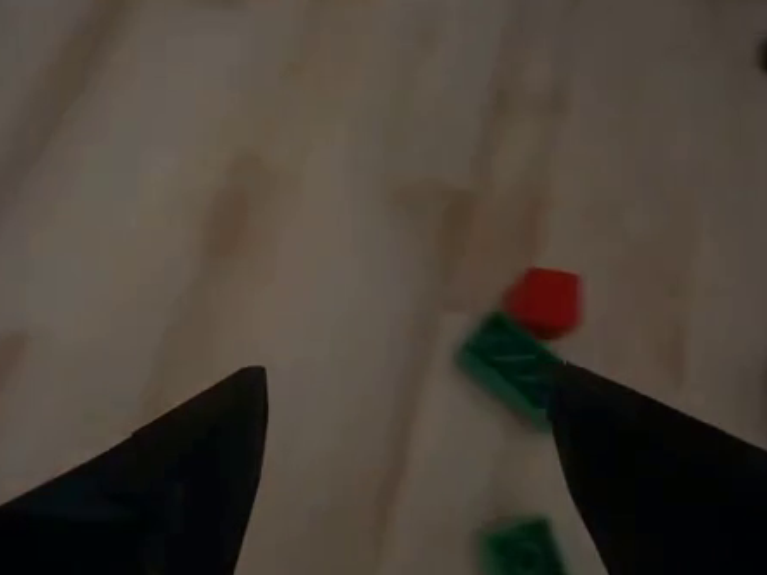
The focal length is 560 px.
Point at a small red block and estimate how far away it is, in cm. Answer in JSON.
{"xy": [544, 293], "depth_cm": 29.1}
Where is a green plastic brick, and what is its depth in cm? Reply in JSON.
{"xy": [522, 560], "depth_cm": 25.7}
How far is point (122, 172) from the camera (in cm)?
33.1
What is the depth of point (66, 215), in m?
0.319
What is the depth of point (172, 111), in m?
0.347
